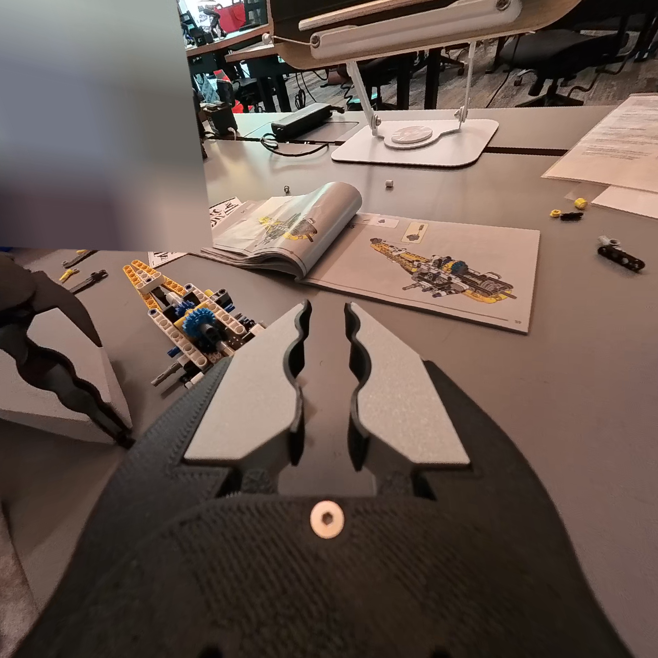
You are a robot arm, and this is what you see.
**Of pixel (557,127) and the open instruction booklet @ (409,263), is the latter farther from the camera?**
no

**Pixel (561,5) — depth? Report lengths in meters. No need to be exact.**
Looks like 0.25 meters.

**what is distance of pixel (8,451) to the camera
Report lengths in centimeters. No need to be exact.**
Depth: 21 centimeters.

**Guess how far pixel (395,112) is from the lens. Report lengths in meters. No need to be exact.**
Around 0.55 meters.

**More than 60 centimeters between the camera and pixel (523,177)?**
no

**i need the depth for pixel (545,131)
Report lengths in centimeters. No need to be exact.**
About 38 centimeters from the camera.

